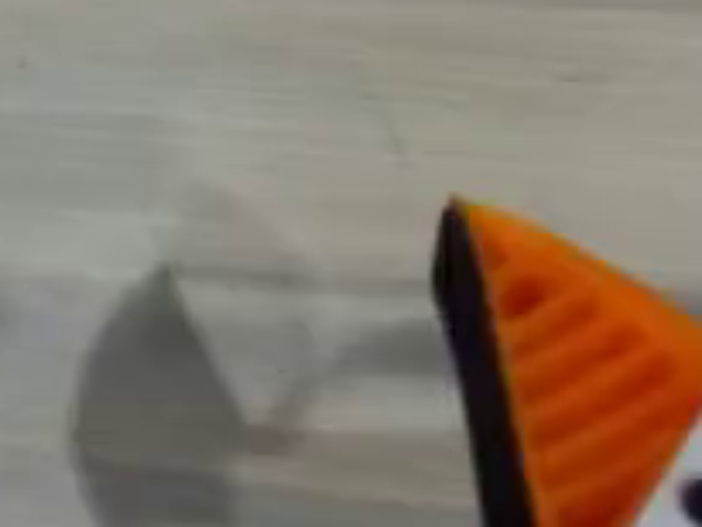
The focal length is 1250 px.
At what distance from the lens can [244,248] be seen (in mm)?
374

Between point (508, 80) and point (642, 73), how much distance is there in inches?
1.43

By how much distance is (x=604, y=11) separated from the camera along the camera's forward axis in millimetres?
377

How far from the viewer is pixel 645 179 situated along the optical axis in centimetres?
37.5

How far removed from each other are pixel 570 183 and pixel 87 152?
14.1 cm

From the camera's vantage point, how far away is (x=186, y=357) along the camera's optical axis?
14.69 inches

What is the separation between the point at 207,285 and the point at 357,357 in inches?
1.90

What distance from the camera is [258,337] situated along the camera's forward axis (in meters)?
0.373

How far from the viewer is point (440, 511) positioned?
0.371 m

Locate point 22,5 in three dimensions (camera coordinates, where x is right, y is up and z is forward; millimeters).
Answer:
(-102, 81, 378)

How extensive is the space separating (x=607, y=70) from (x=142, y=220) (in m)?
0.141

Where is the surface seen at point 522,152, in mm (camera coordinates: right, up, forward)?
(47, 32, 376)

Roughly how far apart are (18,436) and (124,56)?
12.1cm

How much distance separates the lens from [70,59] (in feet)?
1.237

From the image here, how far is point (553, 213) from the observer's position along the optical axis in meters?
0.374

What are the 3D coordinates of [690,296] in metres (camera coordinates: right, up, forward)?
(0.091, -0.008, 0.374)

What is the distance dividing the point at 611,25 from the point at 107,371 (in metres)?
0.177

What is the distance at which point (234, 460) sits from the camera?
0.372 meters
